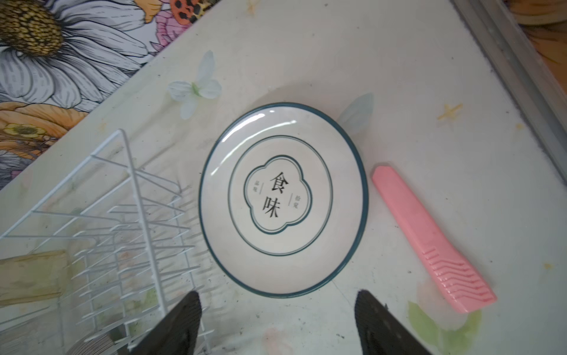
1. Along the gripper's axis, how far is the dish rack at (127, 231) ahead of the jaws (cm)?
23.3 cm
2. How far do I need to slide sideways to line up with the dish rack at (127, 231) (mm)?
Left 273 mm
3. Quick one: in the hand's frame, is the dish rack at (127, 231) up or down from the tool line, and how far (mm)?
Down 142 mm
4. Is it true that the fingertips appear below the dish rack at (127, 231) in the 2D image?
Yes
